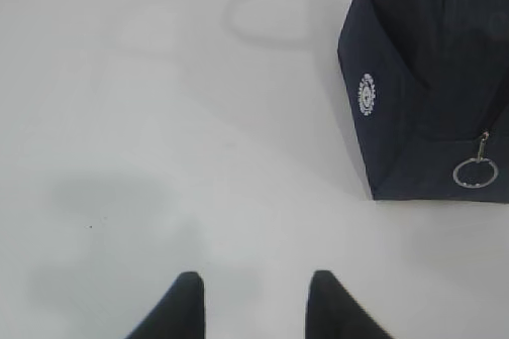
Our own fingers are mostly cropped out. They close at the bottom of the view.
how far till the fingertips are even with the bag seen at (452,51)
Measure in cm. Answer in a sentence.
Looking down the gripper's axis, the fingertips are behind the bag seen at (452,51) by 23 cm.
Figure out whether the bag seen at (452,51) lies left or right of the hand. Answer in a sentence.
To bring the tool in line with the bag seen at (452,51), nudge it right.
